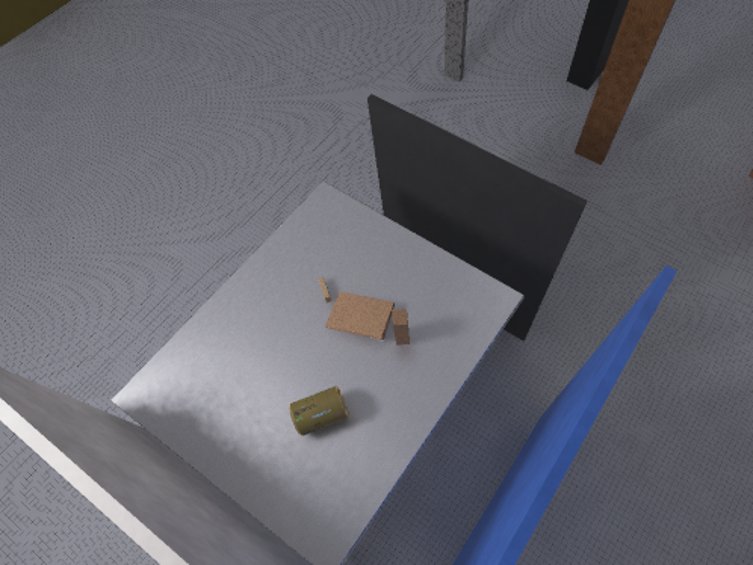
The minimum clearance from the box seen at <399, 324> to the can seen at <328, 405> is 6.5 in.
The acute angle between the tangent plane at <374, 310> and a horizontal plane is 8°.
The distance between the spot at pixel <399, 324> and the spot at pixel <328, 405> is 8.9 in.
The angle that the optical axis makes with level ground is 60°.
